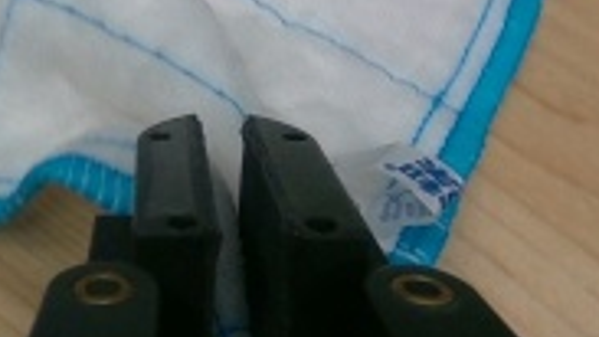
Question: From where this photo was taken, how far away is the small label seen at (410, 184) (centimetres)? Round it.
Answer: 13

Question: How far is the small label seen at (410, 184) from pixel (132, 27) (centimetres)? Round it.
Answer: 6

Question: Quick check: how far is pixel (548, 96) from pixel (283, 116) (centimetres)? Round it.
Answer: 6

Question: For this image, is pixel (47, 57) less than 6.9 cm away from the camera?
Answer: No.

Question: which is nearer, pixel (132, 27) or pixel (522, 109)
Answer: pixel (132, 27)

